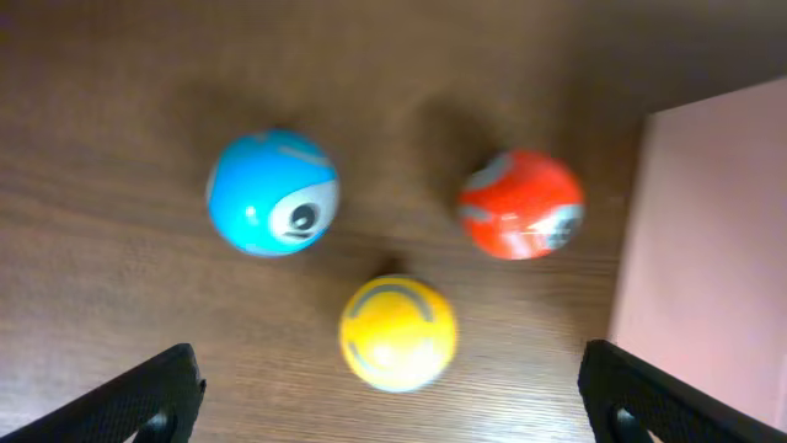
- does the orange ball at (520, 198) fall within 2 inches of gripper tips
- no
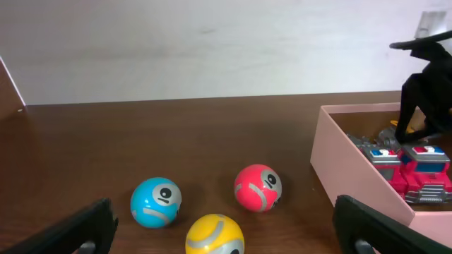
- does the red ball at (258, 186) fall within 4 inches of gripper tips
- no
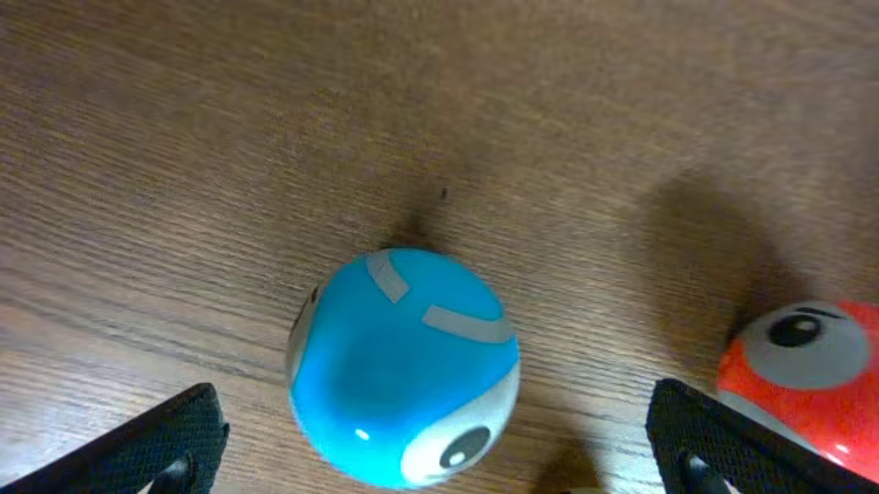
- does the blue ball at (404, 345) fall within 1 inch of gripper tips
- yes
